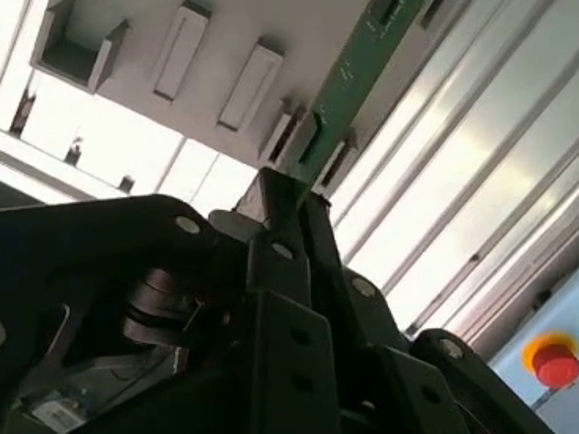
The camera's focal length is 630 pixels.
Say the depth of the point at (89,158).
411 mm
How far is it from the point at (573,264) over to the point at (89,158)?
344 mm
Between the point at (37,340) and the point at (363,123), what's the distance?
341 mm
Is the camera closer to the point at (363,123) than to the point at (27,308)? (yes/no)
No
